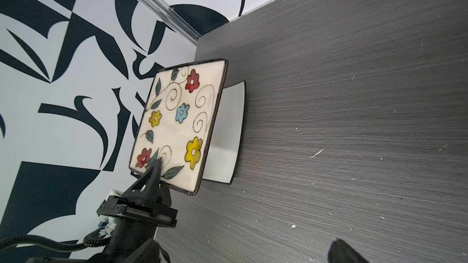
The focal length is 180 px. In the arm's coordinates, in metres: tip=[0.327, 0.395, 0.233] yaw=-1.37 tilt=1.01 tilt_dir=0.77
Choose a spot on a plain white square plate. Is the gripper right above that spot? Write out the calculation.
Plain white square plate: pixel (228, 133)
Going straight down, the gripper lands at: (342, 224)
Error right in the image ≈ -0.200 m
Error up in the image ≈ 0.172 m
Image right, in the arm's axes = (cos(yaw), sin(yaw)) = (cos(-1.37), sin(-1.37)) = (0.199, -0.980)
Image up, in the arm's axes = (-sin(yaw), cos(yaw)) = (0.980, 0.199)
Move = error right * image right + error up * image up = -0.200 * (0.199, -0.980) + 0.172 * (0.980, 0.199) = (0.129, 0.230) m
Goal = tip + move = (0.327, 0.395) + (0.129, 0.230) = (0.456, 0.625) m
Distance to move = sqrt(0.129^2 + 0.230^2) = 0.264 m
Lined up (within 0.02 m)? 0.264 >= 0.02, so no
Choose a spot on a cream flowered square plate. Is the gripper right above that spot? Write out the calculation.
Cream flowered square plate: pixel (178, 122)
Going straight down, the gripper lands at: (342, 224)
Error right in the image ≈ -0.219 m
Error up in the image ≈ 0.163 m
Image right, in the arm's axes = (cos(yaw), sin(yaw)) = (cos(-1.37), sin(-1.37)) = (0.199, -0.980)
Image up, in the arm's axes = (-sin(yaw), cos(yaw)) = (0.980, 0.199)
Move = error right * image right + error up * image up = -0.219 * (0.199, -0.980) + 0.163 * (0.980, 0.199) = (0.116, 0.247) m
Goal = tip + move = (0.327, 0.395) + (0.116, 0.247) = (0.443, 0.642) m
Distance to move = sqrt(0.116^2 + 0.247^2) = 0.273 m
Lined up (within 0.02 m)? 0.273 >= 0.02, so no
